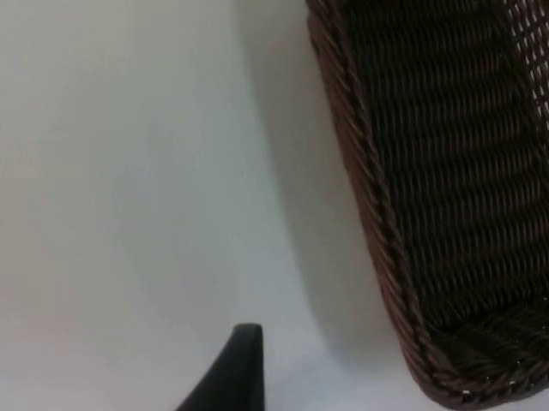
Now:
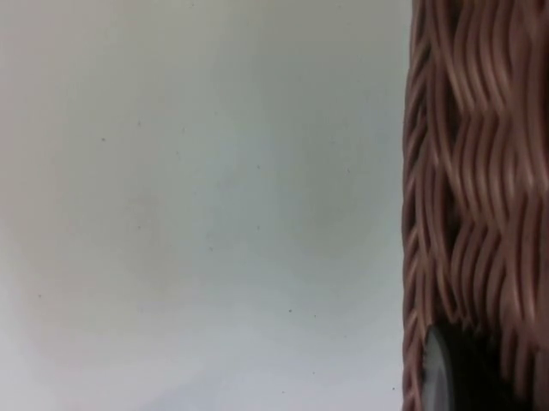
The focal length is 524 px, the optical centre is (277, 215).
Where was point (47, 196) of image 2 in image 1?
[220, 209]
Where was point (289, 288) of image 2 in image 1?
hidden
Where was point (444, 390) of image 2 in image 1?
on the gripper
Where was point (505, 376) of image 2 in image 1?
on the gripper
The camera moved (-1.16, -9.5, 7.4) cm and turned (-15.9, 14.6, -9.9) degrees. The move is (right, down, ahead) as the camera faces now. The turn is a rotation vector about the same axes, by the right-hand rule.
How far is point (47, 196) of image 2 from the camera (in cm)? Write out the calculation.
Same point in image 1: (220, 209)
Lens distortion: small
Corrected for the turn = (220, 209) rotated by (15.9, -14.6, 9.9) degrees = (87, 30)
Shift in y = 30 − 196 = -166 px
Pixels from centre = 30 − 215 = -185 px
Depth = (focal length × move down − pixels from centre × move ahead) ÷ shift = (524 × (-9.5) − (-185) × 7.4) ÷ (-166) = (-4978 − (-1369)) ÷ (-166) = -3609 ÷ (-166) = 21.7 cm
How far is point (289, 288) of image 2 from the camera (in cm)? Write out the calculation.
Same point in image 1: hidden, so can't triangulate
Depth ≈ 27.9 cm
